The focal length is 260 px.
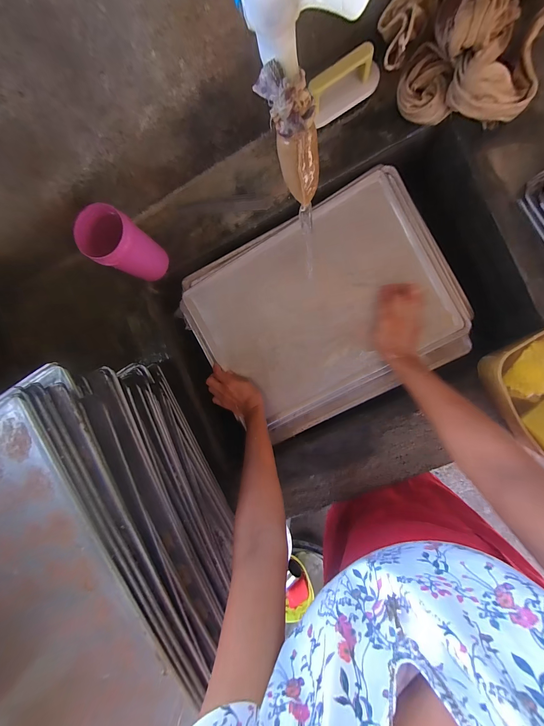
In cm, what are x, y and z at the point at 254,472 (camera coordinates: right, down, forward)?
(-2.8, 17.5, 41.9)

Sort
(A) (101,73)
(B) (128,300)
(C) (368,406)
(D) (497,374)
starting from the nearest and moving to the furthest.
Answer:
1. (A) (101,73)
2. (D) (497,374)
3. (C) (368,406)
4. (B) (128,300)

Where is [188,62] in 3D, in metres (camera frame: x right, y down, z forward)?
(-0.110, -0.398, 0.348)

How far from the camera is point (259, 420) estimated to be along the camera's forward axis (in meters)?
0.491

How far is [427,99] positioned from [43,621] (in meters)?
0.914

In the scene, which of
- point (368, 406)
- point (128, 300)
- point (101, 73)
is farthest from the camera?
point (128, 300)

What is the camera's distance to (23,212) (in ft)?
1.449

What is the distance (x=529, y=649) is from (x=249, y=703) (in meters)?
0.197

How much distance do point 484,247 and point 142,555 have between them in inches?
28.87

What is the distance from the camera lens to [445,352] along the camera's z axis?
0.501 metres

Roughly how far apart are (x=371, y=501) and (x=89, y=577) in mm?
546

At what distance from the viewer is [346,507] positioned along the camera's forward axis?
646 millimetres

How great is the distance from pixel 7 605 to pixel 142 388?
30.9 centimetres

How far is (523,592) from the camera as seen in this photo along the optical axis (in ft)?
0.567

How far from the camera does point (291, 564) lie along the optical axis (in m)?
1.059

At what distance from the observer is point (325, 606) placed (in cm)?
23.9

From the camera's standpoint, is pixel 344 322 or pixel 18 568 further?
pixel 344 322

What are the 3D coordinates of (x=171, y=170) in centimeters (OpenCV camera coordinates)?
(-18.6, -35.6, 48.5)

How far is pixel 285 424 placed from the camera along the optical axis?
1.782 ft

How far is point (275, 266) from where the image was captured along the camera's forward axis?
0.520m

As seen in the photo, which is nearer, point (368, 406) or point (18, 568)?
point (18, 568)

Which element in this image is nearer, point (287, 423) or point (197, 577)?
point (197, 577)

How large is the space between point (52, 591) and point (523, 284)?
0.818m
